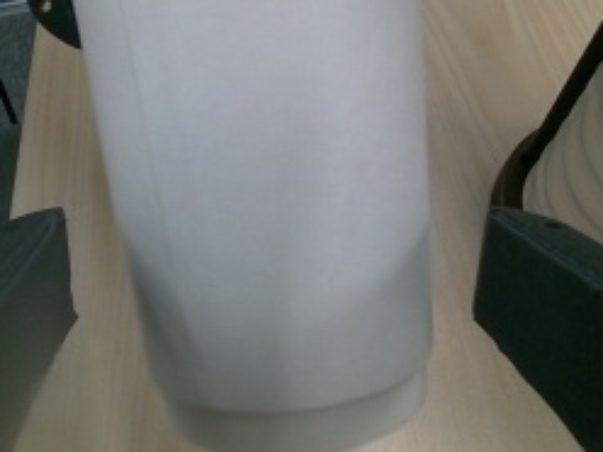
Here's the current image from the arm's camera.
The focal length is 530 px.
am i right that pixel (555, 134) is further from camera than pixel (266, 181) yes
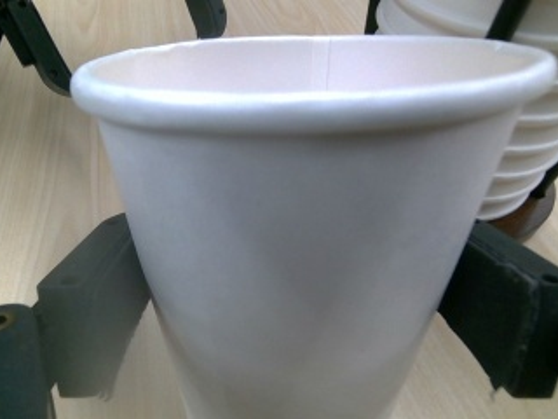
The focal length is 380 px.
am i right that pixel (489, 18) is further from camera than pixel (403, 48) yes
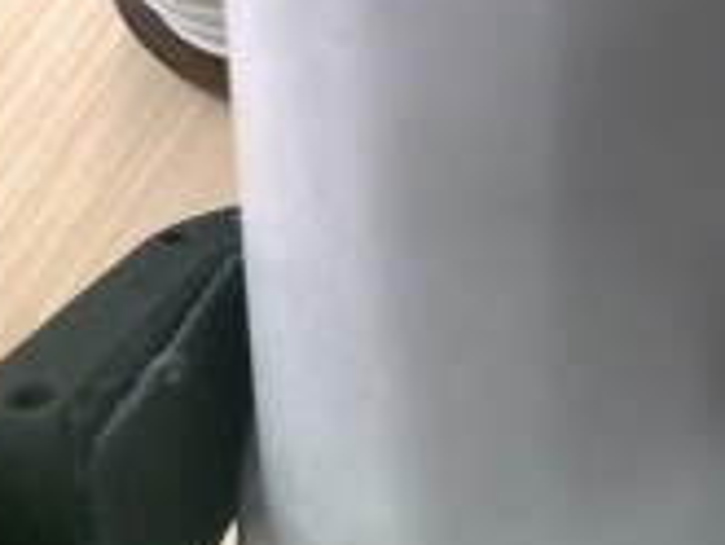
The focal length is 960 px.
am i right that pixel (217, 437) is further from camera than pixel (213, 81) no
